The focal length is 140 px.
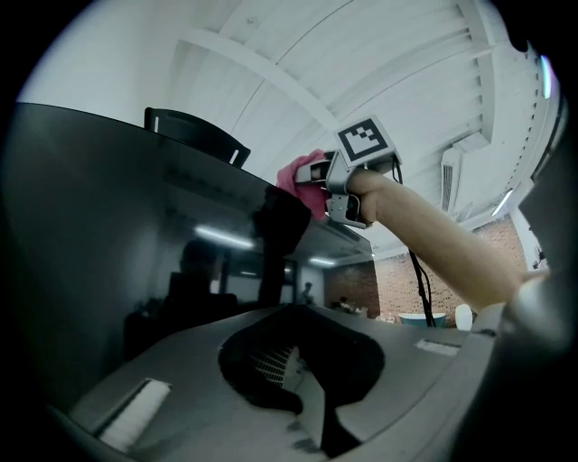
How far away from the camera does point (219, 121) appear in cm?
102.9

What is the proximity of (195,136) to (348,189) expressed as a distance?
32.4 cm

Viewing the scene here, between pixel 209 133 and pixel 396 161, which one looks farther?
pixel 209 133

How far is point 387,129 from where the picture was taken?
1027 mm

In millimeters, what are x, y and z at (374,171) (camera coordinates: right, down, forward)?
(121, -86, 169)

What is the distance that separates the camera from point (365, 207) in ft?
0.61

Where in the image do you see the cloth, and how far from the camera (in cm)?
[312,196], 23.7 cm

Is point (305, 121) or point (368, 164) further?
point (305, 121)

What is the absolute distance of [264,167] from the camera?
1577mm

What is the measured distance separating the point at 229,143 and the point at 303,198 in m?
0.21

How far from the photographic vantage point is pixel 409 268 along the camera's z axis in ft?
10.13

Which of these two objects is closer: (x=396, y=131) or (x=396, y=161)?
(x=396, y=161)

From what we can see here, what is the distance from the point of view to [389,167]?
0.569 feet

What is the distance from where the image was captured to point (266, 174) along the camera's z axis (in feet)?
5.53

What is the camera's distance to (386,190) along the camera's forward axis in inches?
6.29

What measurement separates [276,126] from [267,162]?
456 millimetres

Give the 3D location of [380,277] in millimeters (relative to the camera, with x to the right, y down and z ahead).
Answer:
(2796, 1430, 3656)

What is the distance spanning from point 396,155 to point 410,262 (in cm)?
457.2
